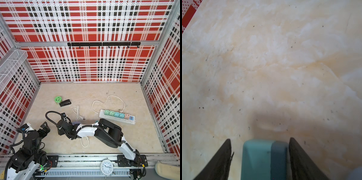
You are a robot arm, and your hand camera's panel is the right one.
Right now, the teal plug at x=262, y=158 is 0.5 inches from the gripper tips.
